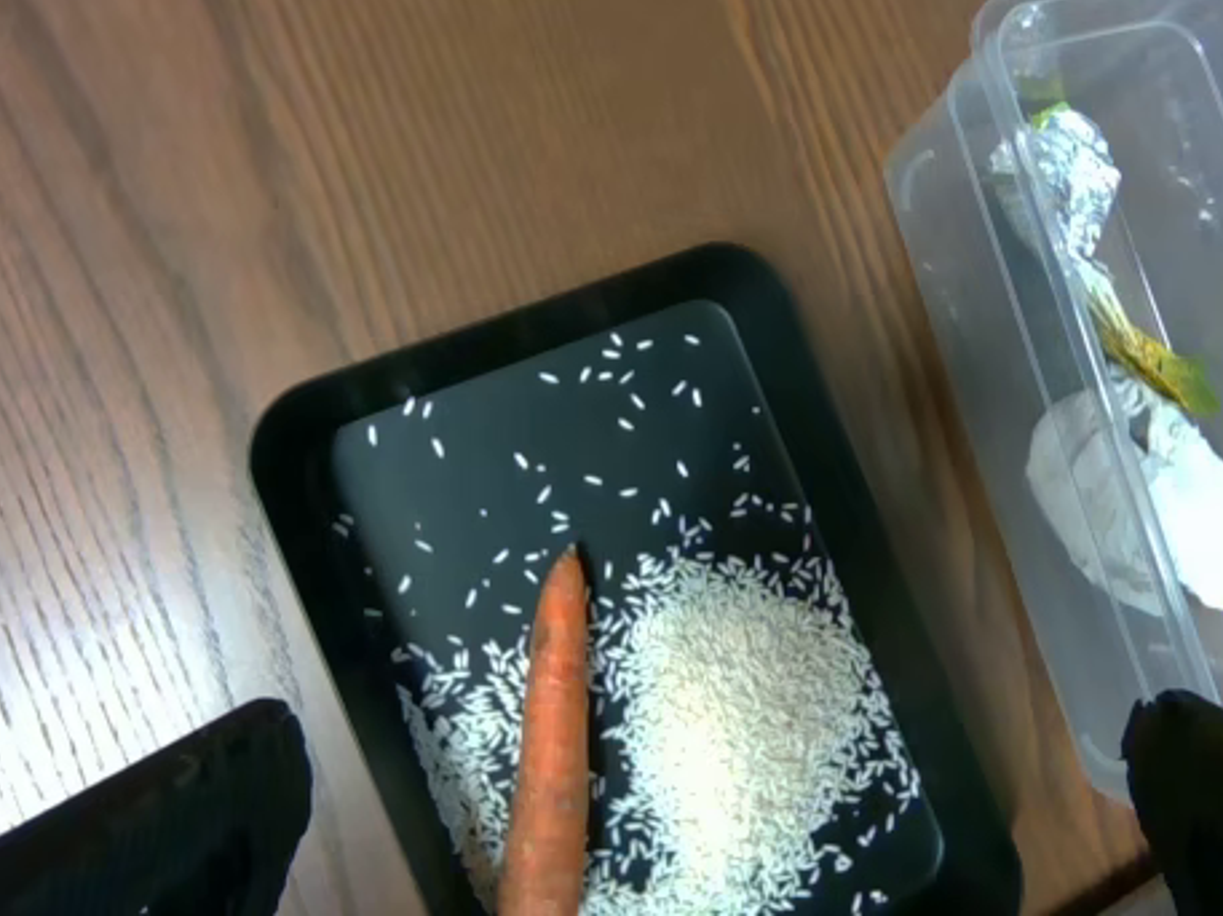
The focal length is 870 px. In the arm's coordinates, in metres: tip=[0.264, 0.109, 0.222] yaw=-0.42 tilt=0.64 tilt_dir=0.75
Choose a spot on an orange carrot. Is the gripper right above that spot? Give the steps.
Orange carrot: pixel (549, 818)
Going straight down, the gripper lands at: (530, 601)
Offset right in the picture ≈ 0.007 m
Offset up in the picture ≈ -0.071 m
Picture right, in the arm's axes = (cos(yaw), sin(yaw)) = (cos(-0.42), sin(-0.42)) = (0.913, -0.408)
Picture up, in the arm's axes = (-sin(yaw), cos(yaw)) = (0.408, 0.913)
Move = offset right × picture right + offset up × picture up = 0.007 × (0.913, -0.408) + (-0.071) × (0.408, 0.913) = (-0.023, -0.068) m
Goal = tip + move = (0.264, 0.109) + (-0.023, -0.068) = (0.241, 0.041) m
Distance to move = √((-0.023)² + (-0.068)²) = 0.072 m
Lined up (within 0.02 m)? 0.072 ≥ 0.02, so no
